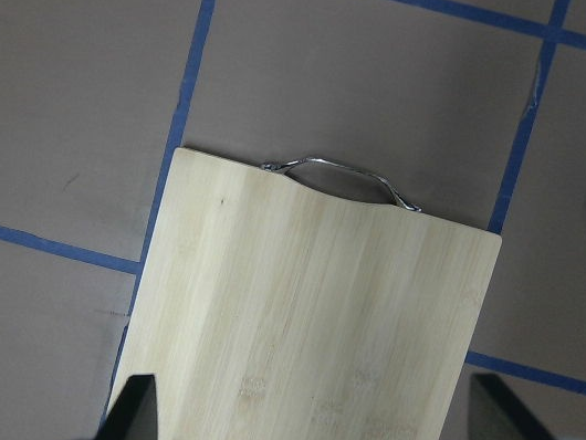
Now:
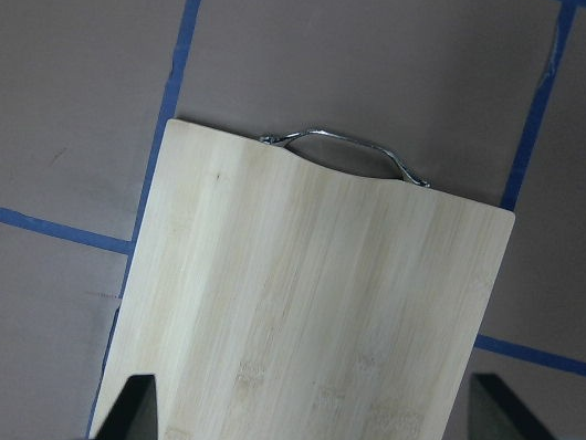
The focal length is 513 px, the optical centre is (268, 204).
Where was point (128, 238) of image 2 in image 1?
[137, 259]
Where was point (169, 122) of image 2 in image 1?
[176, 150]
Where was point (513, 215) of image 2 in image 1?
[500, 238]
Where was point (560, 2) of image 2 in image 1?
[541, 40]
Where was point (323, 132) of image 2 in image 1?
[320, 160]
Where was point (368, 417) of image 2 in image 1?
[365, 430]
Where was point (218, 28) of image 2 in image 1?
[222, 63]
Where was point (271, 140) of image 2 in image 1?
[272, 168]
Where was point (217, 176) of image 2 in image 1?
[221, 201]
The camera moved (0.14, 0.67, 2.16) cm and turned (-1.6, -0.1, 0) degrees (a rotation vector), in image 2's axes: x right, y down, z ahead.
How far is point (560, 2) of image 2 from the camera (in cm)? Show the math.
In image 1: (541, 40)
Lens distortion: small
With the camera's turn undone = (541, 40) rotated by (1.6, 0.1, 0) degrees = (545, 24)
Shift in y = 24 − 2 = 22 px
Pixels from centre = 24 − 204 = -180 px
Depth = (focal length × move down − pixels from centre × move ahead) ÷ shift = (513 × 0.67 − (-180) × 2.16) ÷ 22 = (343.71 − (-388.8)) ÷ 22 = 732.51 ÷ 22 = 33.3 cm
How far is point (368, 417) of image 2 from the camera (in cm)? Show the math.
In image 1: (365, 430)
Lens distortion: small
With the camera's turn undone = (365, 430) rotated by (1.6, 0.1, 0) degrees = (365, 413)
Shift in y = 413 − 417 = -4 px, too small to triangulate
Estimated depth ≈ 35.5 cm
